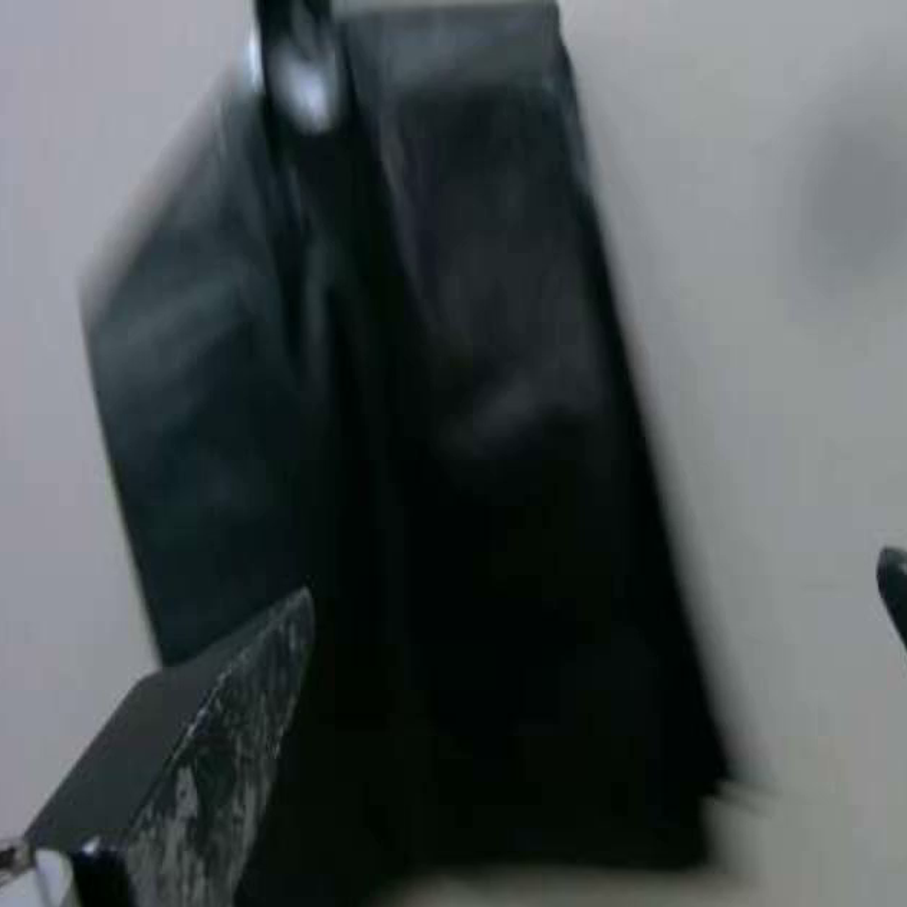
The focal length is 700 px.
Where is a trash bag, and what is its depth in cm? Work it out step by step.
Pixel: (367, 400)
Endpoints: (129, 538), (641, 422)
Size in pixels = √((641 - 129)² + (538 - 422)²) = 525 px
True size ≈ 24.9 cm
Depth = focal length · true size / size in pixels = 700 · 24.9 / 525 = 33.2 cm
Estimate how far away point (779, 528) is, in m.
0.35
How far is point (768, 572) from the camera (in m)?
0.36
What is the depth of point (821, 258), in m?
0.34
